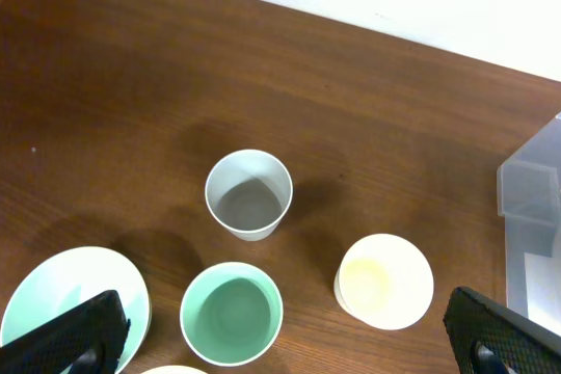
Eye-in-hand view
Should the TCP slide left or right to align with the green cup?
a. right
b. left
b. left
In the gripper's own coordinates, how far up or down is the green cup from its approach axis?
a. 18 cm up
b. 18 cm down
b. 18 cm down
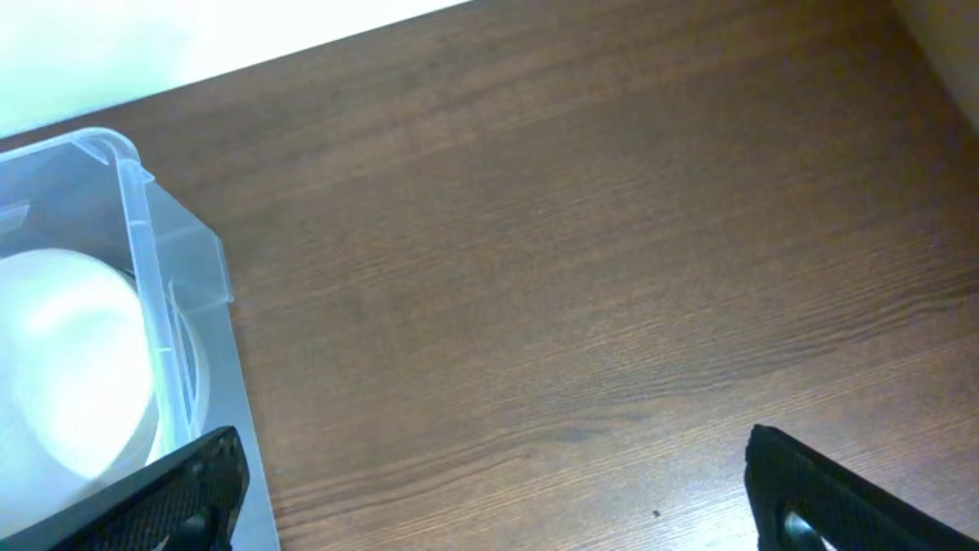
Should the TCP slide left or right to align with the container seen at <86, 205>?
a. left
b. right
a. left
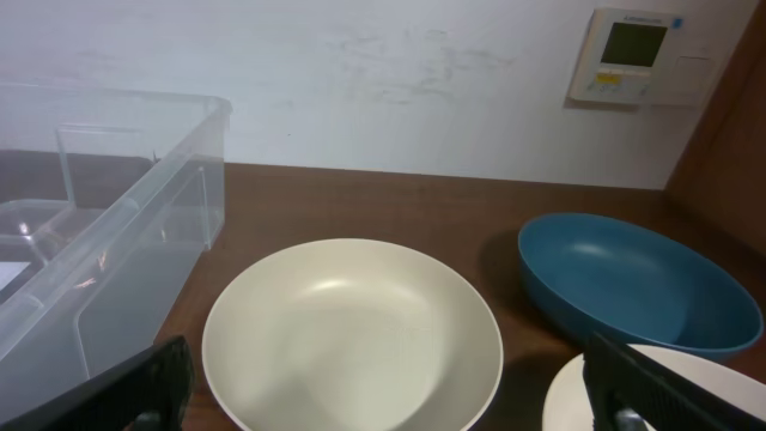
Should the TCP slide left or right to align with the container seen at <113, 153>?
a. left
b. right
a. left
